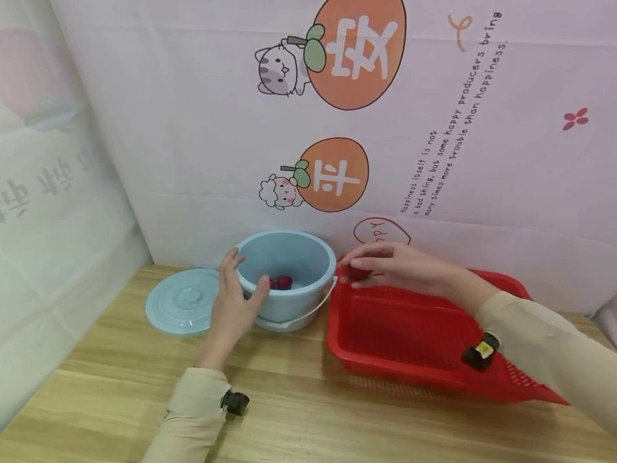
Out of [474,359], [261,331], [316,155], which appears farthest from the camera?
[261,331]

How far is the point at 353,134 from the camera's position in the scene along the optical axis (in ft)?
1.606

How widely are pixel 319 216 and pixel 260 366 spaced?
32.4 cm

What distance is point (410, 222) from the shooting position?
0.593 m

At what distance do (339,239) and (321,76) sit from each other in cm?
33.2

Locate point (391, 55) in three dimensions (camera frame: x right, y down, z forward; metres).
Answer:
(0.108, -0.255, 0.410)

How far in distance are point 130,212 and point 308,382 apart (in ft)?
1.745

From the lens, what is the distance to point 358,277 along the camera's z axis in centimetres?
47.0

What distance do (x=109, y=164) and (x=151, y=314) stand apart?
34.7cm

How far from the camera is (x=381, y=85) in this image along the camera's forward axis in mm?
435

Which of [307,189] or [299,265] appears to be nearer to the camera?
[307,189]

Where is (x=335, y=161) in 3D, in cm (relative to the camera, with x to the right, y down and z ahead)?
(4.5, -13.2, 52.4)

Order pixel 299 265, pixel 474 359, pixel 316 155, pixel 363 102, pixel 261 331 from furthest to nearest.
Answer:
pixel 299 265 → pixel 261 331 → pixel 316 155 → pixel 363 102 → pixel 474 359

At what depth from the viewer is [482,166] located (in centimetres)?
51.1

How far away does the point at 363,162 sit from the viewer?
0.521 meters

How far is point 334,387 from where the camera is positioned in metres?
0.521

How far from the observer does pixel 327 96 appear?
453 millimetres

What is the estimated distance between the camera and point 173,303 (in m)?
0.631

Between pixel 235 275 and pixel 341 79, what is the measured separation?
36.9 centimetres

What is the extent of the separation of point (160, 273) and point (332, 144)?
1.776 feet

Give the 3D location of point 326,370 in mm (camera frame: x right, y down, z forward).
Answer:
(31, 272, 543)

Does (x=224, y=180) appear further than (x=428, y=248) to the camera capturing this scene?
No

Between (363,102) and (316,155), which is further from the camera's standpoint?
(316,155)
